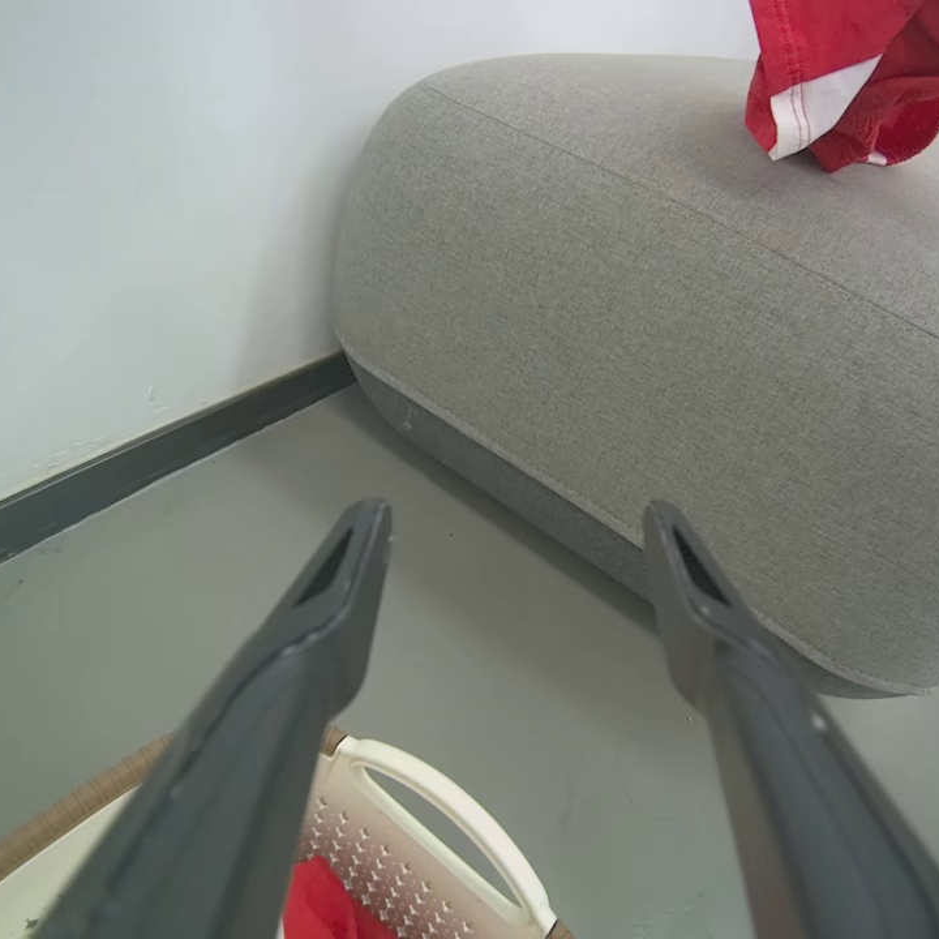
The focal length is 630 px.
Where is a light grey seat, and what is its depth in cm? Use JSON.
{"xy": [788, 347], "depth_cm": 34.9}
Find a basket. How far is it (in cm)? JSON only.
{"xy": [399, 869], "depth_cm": 27.9}
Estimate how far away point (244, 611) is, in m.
0.455
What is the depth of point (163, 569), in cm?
45.9
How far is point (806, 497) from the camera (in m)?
0.373
